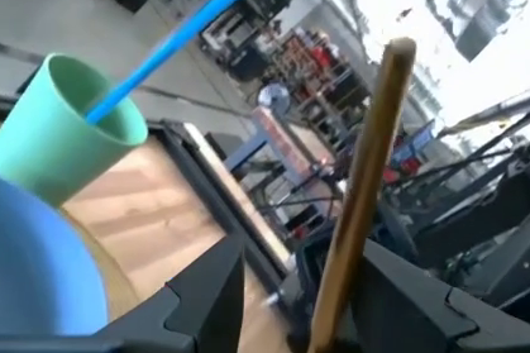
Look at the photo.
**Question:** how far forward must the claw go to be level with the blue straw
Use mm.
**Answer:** 146 millimetres in the pointing direction.

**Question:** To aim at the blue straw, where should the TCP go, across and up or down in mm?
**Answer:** Jog 93 millimetres to the left and 25 millimetres up.

